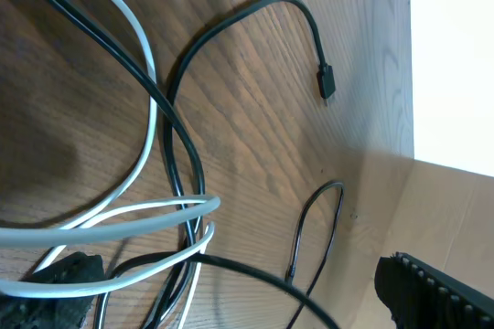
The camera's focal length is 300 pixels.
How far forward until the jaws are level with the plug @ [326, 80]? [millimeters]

The plug @ [326, 80]: 196 millimeters.

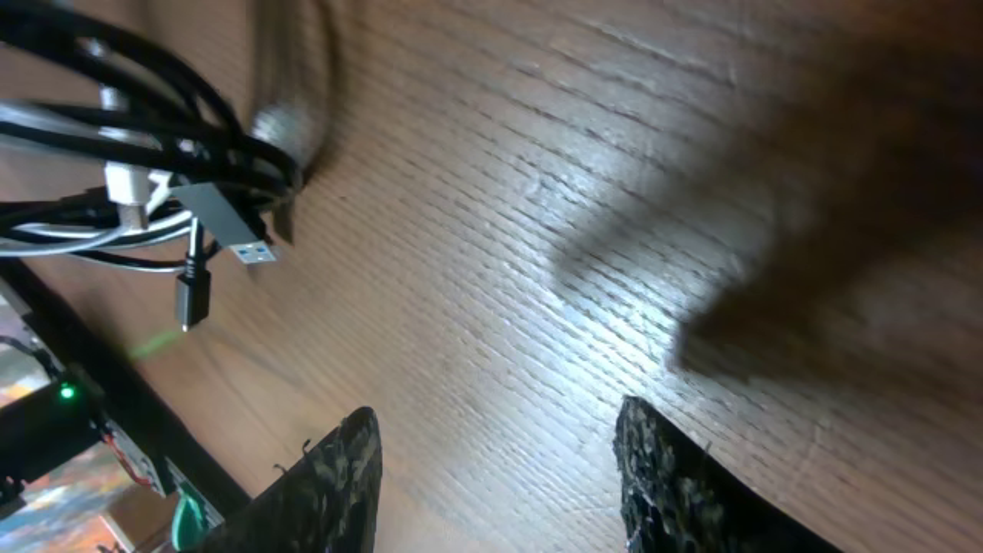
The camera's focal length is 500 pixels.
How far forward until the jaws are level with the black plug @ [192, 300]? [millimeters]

The black plug @ [192, 300]: 91 millimeters.

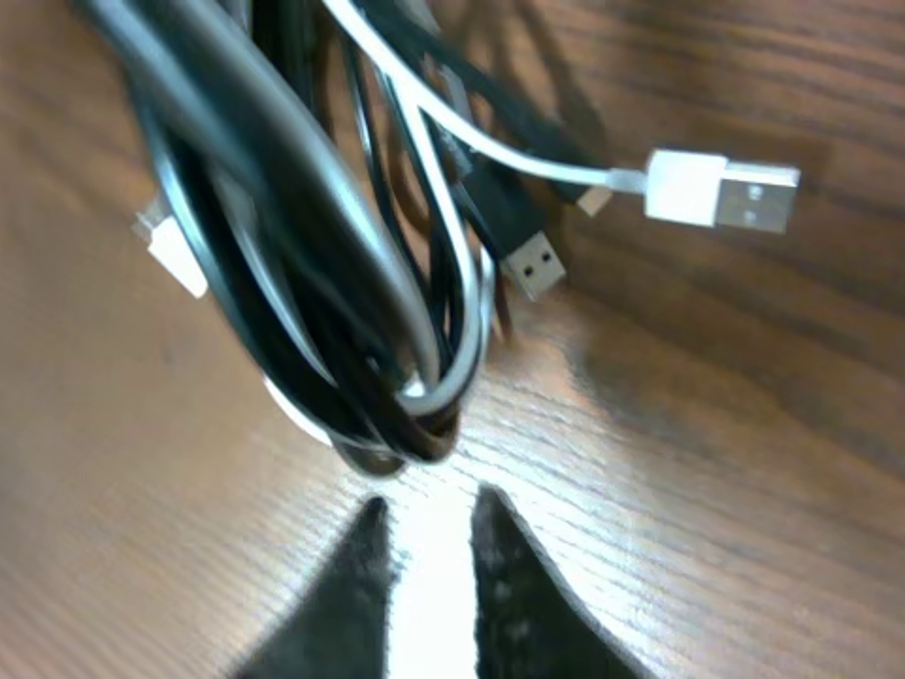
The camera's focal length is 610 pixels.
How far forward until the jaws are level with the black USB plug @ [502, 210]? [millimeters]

The black USB plug @ [502, 210]: 64 millimeters.

